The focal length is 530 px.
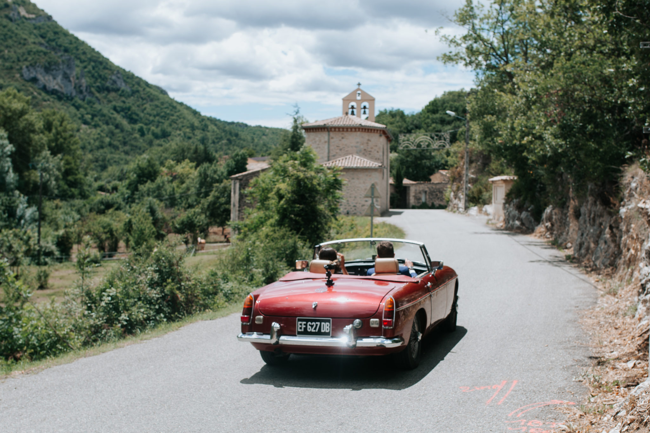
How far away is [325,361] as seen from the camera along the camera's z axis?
6418 millimetres

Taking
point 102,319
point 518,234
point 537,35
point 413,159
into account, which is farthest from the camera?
point 413,159

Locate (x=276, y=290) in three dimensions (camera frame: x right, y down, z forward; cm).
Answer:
(-55, 84, 596)

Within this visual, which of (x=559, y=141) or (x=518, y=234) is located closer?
(x=559, y=141)

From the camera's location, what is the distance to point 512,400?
15.7ft

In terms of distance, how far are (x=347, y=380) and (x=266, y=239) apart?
1313 cm

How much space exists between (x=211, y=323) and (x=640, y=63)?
34.2ft

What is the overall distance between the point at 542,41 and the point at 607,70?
6.57 metres

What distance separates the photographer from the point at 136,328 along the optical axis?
9.95 metres

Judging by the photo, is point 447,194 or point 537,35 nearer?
point 537,35

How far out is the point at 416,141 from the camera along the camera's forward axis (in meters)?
55.2

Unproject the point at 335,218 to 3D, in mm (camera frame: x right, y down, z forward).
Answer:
(426, 76, 21203)

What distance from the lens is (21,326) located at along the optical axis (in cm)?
915

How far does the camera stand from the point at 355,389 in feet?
17.2

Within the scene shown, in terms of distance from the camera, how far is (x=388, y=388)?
5.25m

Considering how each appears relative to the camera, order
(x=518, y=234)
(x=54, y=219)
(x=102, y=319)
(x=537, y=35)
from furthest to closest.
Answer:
1. (x=54, y=219)
2. (x=518, y=234)
3. (x=537, y=35)
4. (x=102, y=319)

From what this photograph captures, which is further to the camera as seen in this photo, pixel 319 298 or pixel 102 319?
pixel 102 319

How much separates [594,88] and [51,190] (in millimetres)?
60277

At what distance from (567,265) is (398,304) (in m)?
12.0

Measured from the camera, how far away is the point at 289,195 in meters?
19.5

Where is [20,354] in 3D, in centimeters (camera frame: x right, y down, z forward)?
(-499, 226, 867)

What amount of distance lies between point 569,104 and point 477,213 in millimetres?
26561

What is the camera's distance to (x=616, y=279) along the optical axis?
37.5ft
